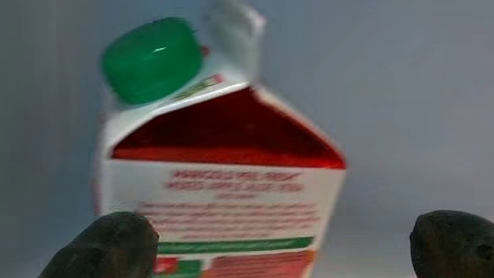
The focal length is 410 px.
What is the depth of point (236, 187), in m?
0.108
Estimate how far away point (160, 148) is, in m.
0.099
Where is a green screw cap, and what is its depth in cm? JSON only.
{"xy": [152, 56], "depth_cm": 10.5}
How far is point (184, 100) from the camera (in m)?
0.099
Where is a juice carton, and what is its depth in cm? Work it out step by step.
Location: (220, 200)
Edge pixels: (98, 198), (331, 141)
Span in pixels = sqrt((331 - 98)^2 + (198 - 141)^2) = 240 px
Actual span ≈ 6.4 cm
Depth = focal length * actual span / span in pixels = 410 * 6.4 / 240 = 10.9 cm
